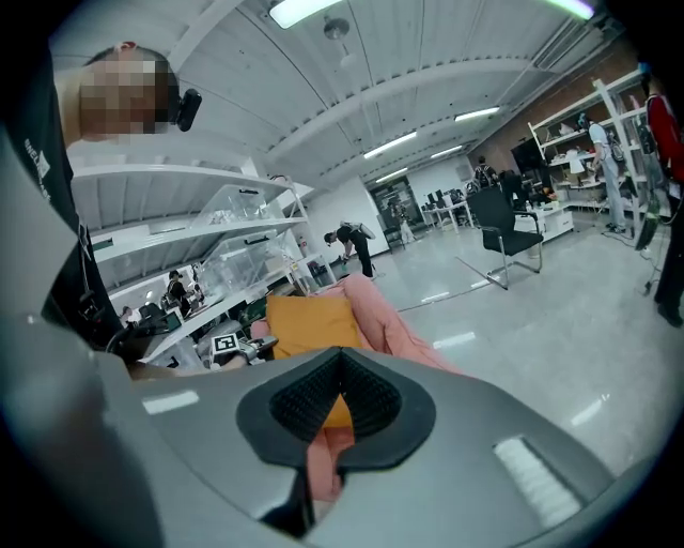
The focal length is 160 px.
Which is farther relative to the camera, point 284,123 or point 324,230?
point 324,230

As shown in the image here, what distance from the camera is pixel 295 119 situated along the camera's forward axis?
175.1cm

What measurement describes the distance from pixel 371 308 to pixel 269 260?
73.6 cm

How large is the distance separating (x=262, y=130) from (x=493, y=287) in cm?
342.9

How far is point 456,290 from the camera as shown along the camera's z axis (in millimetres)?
1692

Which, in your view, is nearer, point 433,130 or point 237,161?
point 237,161

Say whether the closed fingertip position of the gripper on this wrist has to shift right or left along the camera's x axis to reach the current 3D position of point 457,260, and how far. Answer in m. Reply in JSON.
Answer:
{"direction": "right", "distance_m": 1.906}

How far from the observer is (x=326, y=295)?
2.691 ft

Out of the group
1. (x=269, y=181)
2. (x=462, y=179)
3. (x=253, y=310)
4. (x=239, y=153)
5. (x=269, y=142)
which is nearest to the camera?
(x=253, y=310)

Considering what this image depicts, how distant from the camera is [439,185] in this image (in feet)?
14.993

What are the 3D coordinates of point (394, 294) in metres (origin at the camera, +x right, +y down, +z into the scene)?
(0.777, 0.422, 2.346)

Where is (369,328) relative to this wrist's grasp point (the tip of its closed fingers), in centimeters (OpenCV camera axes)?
(12.5, 22.5, 59.4)

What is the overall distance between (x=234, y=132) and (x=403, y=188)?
477.1 centimetres

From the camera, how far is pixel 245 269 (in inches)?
33.81

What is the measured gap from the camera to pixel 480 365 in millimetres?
783

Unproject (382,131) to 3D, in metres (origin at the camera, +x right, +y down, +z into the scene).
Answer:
(0.832, -2.910, 2.817)

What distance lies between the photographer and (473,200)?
140.1 centimetres

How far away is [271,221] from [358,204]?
3927 mm

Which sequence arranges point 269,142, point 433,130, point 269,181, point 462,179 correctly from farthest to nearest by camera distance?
point 462,179, point 433,130, point 269,142, point 269,181

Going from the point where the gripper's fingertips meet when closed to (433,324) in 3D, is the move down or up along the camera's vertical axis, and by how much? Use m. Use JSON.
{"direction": "down", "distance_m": 0.511}

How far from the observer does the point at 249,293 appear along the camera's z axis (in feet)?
2.871

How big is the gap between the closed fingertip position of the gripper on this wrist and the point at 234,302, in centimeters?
89.7

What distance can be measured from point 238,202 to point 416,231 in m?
5.058

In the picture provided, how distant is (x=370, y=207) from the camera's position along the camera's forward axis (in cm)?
465.0

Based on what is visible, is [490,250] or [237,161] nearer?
[237,161]

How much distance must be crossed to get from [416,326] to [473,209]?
4.574 ft

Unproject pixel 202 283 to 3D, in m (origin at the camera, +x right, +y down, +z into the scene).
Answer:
(-0.942, 0.109, 0.877)
